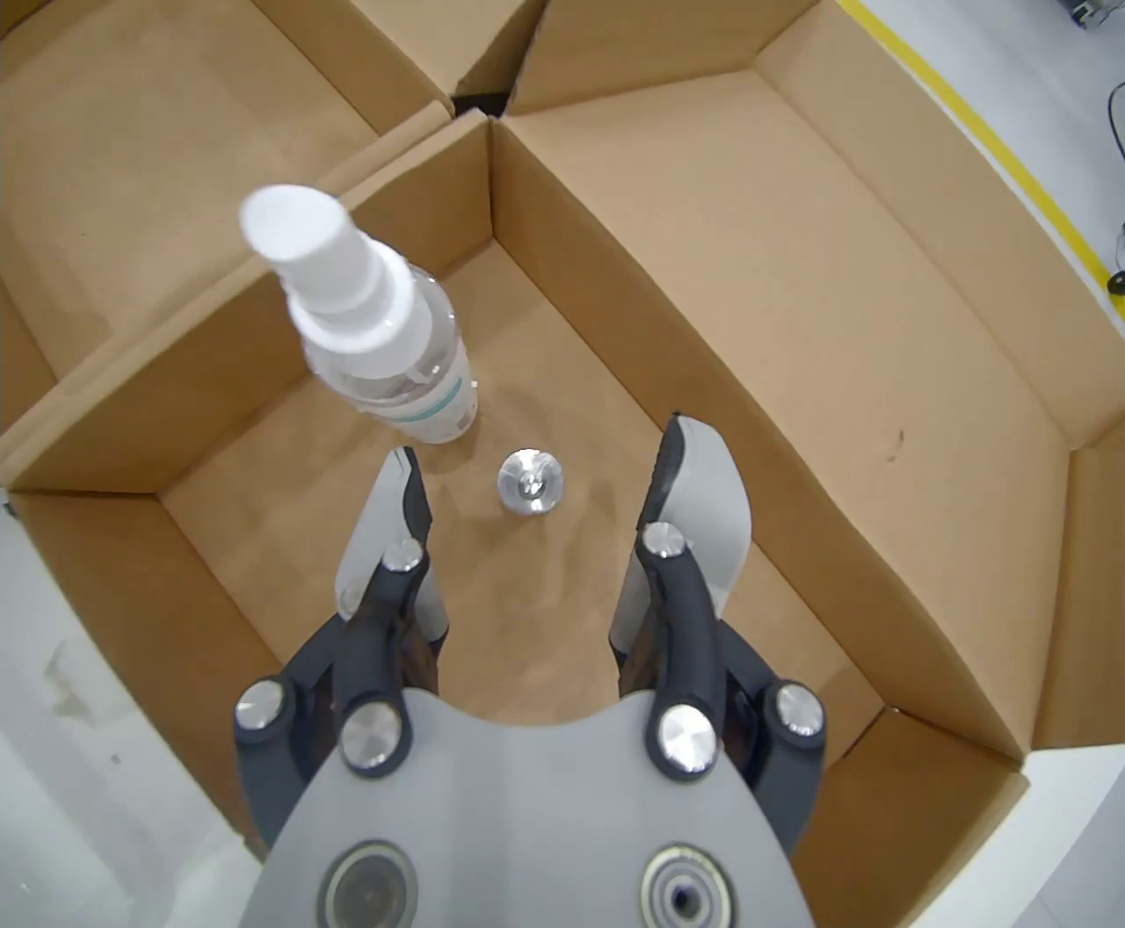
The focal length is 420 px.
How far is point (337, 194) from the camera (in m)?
0.141
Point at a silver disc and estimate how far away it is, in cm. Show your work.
Location: (532, 480)
Edges: (530, 448), (530, 515)
Size in pixels = 515 − 448 = 67 px
Physical size ≈ 3.1 cm
Depth = focal length × physical size / size in pixels = 420 × 3.1 / 67 = 19.4 cm
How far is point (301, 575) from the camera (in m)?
0.187
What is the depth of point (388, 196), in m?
0.147
